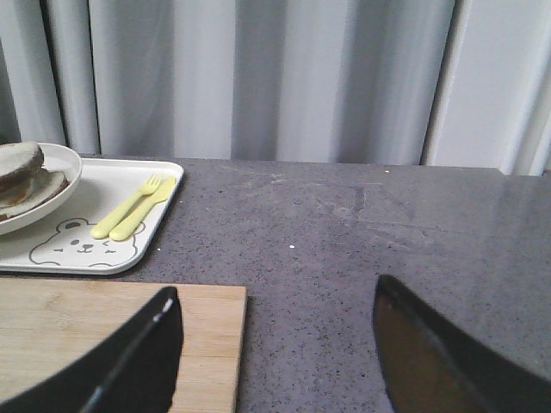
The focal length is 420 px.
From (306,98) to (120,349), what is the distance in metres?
0.633

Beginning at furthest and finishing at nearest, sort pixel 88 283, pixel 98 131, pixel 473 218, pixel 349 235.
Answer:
pixel 98 131 > pixel 473 218 > pixel 349 235 > pixel 88 283

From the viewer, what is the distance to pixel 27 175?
1.626 feet

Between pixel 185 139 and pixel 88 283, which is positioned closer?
pixel 88 283

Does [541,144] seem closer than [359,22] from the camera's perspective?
No

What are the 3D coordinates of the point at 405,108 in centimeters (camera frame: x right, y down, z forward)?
(21.4, -14.1, 68.5)

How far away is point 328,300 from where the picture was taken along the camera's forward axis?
1.382ft

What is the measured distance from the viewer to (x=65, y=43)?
2.092 feet

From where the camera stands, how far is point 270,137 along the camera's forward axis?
0.717 m

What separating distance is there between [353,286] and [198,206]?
24.2 cm

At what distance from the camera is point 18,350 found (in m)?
0.337

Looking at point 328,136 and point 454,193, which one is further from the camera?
point 328,136

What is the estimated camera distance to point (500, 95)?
65.6 cm

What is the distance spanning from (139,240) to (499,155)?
582mm

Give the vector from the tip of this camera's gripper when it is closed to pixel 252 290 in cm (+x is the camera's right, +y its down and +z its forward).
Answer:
(-2.3, 6.3, 31.4)

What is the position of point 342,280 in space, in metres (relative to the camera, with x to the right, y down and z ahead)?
(0.074, 0.089, 0.450)

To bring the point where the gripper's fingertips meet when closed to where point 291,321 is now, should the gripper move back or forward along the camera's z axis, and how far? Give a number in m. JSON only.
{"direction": "forward", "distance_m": 0.279}

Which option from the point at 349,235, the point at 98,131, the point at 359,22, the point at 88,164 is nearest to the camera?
the point at 349,235

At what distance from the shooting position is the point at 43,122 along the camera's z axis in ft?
2.277

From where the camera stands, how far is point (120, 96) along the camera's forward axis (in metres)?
0.685

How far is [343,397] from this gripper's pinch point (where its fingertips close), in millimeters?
249

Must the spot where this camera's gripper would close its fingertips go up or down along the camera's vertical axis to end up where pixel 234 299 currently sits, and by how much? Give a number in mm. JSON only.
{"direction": "down", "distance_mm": 64}

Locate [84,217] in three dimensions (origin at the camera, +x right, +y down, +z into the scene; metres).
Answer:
(-0.237, 0.026, 0.538)

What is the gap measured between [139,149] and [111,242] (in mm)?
294

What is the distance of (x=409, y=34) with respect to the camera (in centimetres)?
63.4

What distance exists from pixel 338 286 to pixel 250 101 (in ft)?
1.193

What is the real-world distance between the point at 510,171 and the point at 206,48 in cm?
52.8
